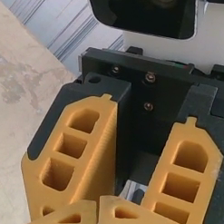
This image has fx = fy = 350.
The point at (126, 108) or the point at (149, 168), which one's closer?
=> the point at (126, 108)
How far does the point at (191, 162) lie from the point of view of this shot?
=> 4.8 inches
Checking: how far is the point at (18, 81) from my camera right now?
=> 21.9 inches
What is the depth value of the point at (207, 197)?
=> 4.2 inches
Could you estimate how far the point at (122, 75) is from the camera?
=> 6.0 inches
